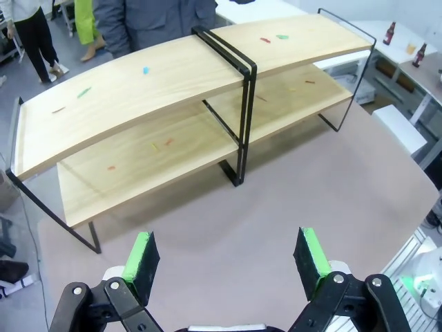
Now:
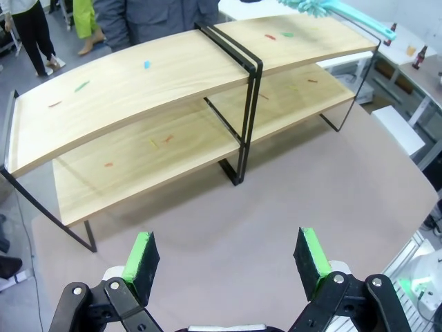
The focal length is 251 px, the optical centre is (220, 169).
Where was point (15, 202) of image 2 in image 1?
[21, 207]
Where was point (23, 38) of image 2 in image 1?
[26, 45]
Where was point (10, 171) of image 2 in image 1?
[16, 175]
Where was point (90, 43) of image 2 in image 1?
[93, 49]
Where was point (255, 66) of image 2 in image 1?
[250, 69]
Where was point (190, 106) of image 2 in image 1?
[189, 110]
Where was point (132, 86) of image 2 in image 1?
[132, 91]
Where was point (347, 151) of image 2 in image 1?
[347, 150]
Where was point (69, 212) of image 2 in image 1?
[73, 214]
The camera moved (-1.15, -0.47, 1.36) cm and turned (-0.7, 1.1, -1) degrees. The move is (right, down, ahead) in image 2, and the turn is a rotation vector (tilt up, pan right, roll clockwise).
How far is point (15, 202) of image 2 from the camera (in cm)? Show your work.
Same point in image 1: (21, 207)
Lens distortion: too large to triangulate
Depth by eye ≈ 140.4 cm
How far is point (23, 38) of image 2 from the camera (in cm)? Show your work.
Same point in image 1: (26, 45)
Lens distortion: too large to triangulate
Depth by eye ≈ 146.5 cm
